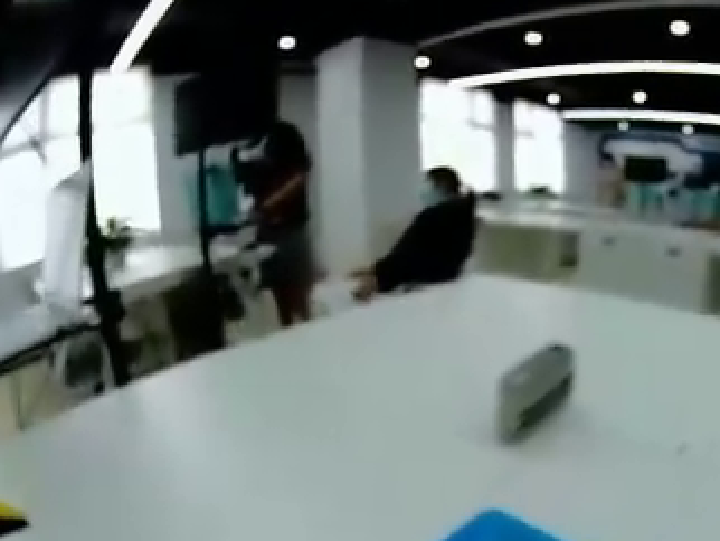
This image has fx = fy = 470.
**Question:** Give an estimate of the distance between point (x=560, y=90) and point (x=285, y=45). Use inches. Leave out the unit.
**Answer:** 129.7

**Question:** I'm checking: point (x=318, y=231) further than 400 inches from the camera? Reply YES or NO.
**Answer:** NO

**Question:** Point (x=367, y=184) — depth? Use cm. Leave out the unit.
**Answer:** 394.4

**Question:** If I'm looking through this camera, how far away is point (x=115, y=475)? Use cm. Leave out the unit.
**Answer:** 43.2

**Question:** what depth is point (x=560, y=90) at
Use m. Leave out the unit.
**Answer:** 5.231

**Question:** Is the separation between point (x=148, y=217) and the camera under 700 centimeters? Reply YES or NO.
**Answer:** YES

